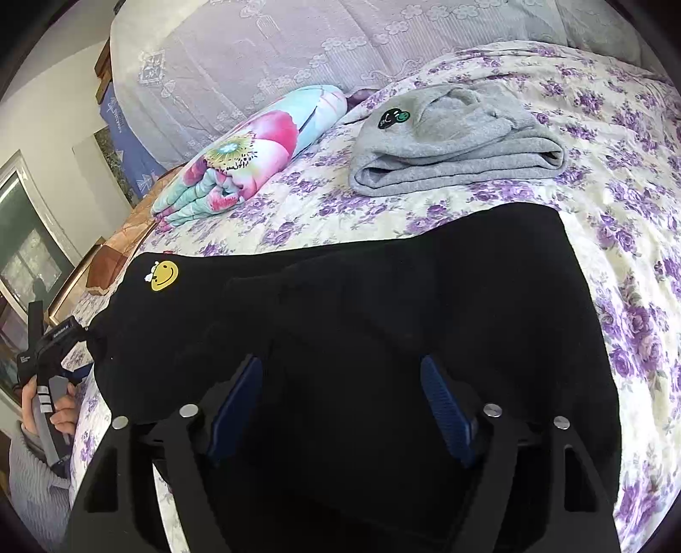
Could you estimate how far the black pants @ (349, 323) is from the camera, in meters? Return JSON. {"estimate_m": 0.142}
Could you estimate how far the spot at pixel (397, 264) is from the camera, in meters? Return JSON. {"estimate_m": 0.155}
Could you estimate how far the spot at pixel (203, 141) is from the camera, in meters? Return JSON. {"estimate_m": 0.770}
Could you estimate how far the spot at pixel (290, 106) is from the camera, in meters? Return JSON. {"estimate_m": 0.434}
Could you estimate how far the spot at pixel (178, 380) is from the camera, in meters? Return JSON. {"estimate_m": 0.156}
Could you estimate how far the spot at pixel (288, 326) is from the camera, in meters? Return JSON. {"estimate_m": 0.156}
